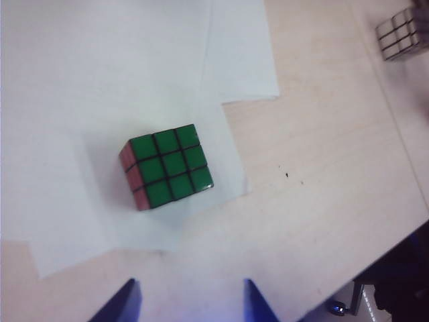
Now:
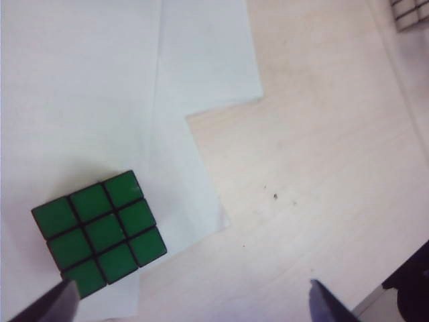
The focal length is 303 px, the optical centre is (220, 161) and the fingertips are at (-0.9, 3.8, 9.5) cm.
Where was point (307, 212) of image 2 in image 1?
[311, 191]
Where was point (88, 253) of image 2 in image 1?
[162, 176]
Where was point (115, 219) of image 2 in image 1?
[181, 156]
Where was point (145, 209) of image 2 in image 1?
[201, 153]
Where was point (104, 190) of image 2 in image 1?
[175, 134]
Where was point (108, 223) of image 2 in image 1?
[177, 157]
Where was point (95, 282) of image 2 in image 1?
[165, 197]
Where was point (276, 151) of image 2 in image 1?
[288, 139]
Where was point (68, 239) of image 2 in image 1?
[151, 163]
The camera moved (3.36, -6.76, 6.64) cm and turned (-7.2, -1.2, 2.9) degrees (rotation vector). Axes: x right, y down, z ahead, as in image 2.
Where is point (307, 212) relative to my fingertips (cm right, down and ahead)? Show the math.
Match in image 1: (311, 191)
Lens distortion: small
Without the rotation = (311, 191) rotated by (7.2, 1.2, -2.9) degrees = (318, 148)
Parallax in y = 148 - 212 = -64 px
Pixels from centre = 148 - 161 = -13 px
Depth = (focal length · move down - pixels from centre · move ahead) / parallax = (303 · (-6.76) - (-13) · 6.64) / (-64) = (-2048.28 - (-86.32)) / (-64) = -1961.96 / (-64) = 30.7 cm
Right of the camera = (x - centre x) · depth / focal length = (307 - 220) · 30.7 / 303 = 8.8 cm
Down from the camera = (y - centre y) · depth / focal length = (212 - 161) · 30.7 / 303 = 5.2 cm
Offset = (right, down, depth) - fingertips = (8.8, 5.2, 30.7) - (-0.9, 3.8, 9.5) = (9.7, 1.4, 21.2) cm
Would closing now pinch that exact spot? no
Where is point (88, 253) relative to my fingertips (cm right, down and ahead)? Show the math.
Match in image 1: (162, 176)
Lens distortion: small
Without the rotation = (162, 176) rotated by (7.2, 1.2, -2.9) degrees = (168, 141)
Parallax in y = 141 - 253 = -112 px
Pixels from centre = 141 - 161 = -20 px
Depth = (focal length · move down - pixels from centre · move ahead) / parallax = (303 · (-6.76) - (-20) · 6.64) / (-112) = (-2048.28 - (-132.8)) / (-112) = -1915.48 / (-112) = 17.1 cm
Right of the camera = (x - centre x) · depth / focal length = (88 - 220) · 17.1 / 303 = -7.4 cm
Down from the camera = (y - centre y) · depth / focal length = (253 - 161) · 17.1 / 303 = 5.2 cm
Offset = (right, down, depth) - fingertips = (-7.4, 5.2, 17.1) - (-0.9, 3.8, 9.5) = (-6.5, 1.4, 7.6) cm
Would closing now pinch that exact spot? no
